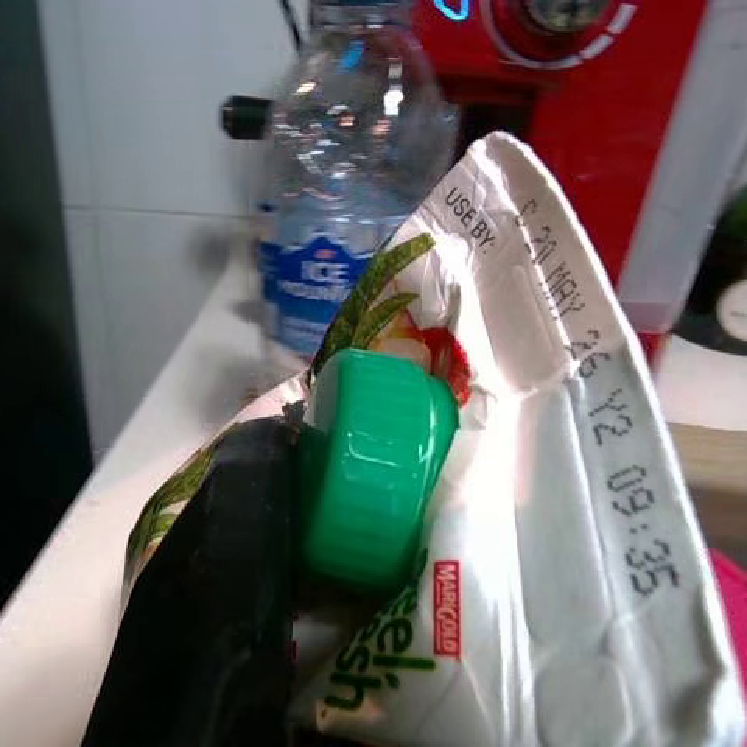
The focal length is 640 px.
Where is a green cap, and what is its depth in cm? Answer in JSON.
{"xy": [383, 419], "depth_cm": 6.9}
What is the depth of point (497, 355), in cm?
7.7
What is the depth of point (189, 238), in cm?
56.7
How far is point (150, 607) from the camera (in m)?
0.061
